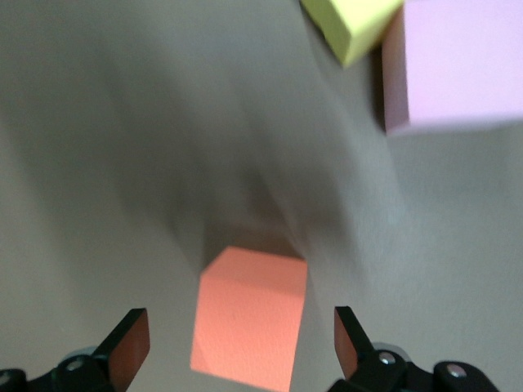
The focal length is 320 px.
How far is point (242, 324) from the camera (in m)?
0.184
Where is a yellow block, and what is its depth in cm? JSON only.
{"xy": [353, 24], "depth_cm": 16.1}
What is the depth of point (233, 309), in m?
0.184
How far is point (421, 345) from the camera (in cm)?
21.9
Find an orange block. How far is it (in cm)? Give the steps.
Position in the image: (251, 296)
Endpoints: (197, 309), (298, 326)
Apparent size = √((298 - 197)² + (326 - 309)²) = 102 px
Physical size ≈ 6.0 cm
Depth = focal length × physical size / apparent size = 320 × 6.0 / 102 = 18.8 cm
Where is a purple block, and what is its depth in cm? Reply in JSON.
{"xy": [453, 52], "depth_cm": 15.0}
